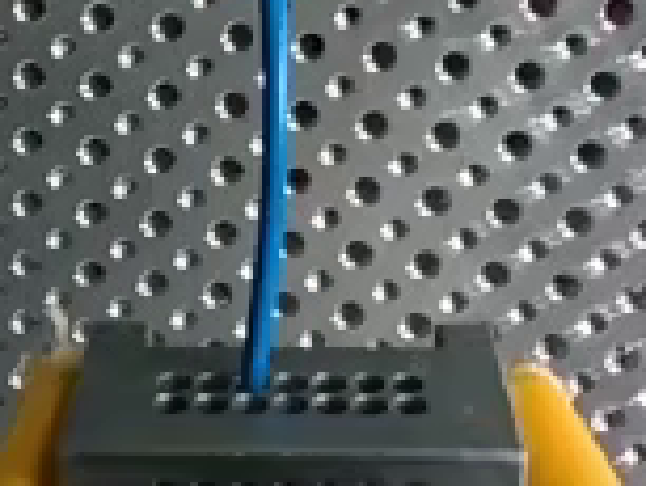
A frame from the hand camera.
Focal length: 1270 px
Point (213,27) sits 13.8 inches from the camera.
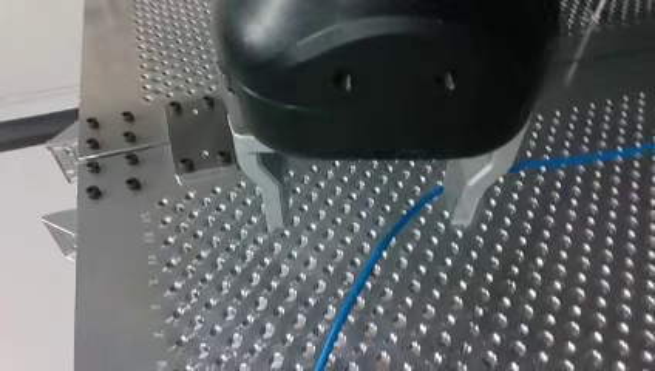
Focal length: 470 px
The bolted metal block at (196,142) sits 15.8 inches from the camera.
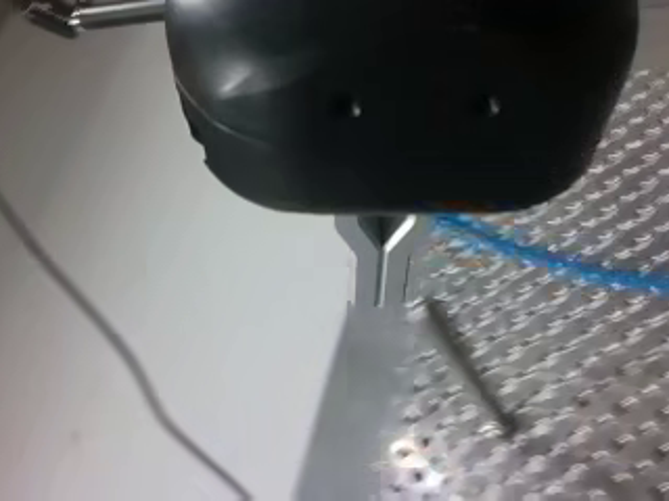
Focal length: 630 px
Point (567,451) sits 13.1 inches from the camera.
